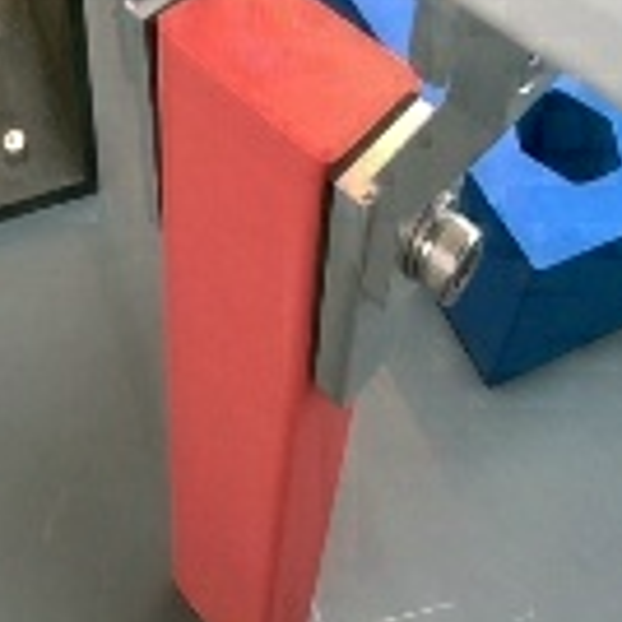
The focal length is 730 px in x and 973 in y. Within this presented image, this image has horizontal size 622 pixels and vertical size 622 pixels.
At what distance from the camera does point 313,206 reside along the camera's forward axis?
11.7cm

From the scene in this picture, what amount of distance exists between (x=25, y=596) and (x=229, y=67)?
161mm

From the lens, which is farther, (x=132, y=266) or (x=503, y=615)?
(x=132, y=266)

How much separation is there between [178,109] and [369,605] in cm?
15.4

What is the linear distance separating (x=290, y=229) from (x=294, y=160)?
0.010 meters

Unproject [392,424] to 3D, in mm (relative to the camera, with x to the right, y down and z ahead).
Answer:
(30, 33, 278)

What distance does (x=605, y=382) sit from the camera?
0.995 feet

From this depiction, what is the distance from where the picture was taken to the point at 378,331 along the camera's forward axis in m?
0.135

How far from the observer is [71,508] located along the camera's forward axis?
9.42 inches

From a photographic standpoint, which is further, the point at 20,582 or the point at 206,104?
the point at 20,582

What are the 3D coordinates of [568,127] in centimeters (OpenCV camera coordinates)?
(10.6, -5.6, 31.9)

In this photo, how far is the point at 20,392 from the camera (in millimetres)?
260

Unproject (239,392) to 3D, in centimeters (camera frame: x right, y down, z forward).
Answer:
(-1.5, 1.3, 15.4)

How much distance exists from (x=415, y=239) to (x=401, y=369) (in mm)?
177

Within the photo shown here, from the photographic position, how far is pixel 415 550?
25.2cm

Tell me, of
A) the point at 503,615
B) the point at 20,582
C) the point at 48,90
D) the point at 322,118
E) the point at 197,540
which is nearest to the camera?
the point at 322,118

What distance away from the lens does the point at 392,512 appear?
258 millimetres

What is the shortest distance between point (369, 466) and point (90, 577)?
0.340ft

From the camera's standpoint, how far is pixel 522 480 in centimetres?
27.3

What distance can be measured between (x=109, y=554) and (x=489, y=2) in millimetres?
195

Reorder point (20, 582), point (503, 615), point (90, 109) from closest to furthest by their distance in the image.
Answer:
1. point (20, 582)
2. point (503, 615)
3. point (90, 109)

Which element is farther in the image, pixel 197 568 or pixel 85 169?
pixel 85 169

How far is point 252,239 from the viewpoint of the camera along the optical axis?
12.9cm
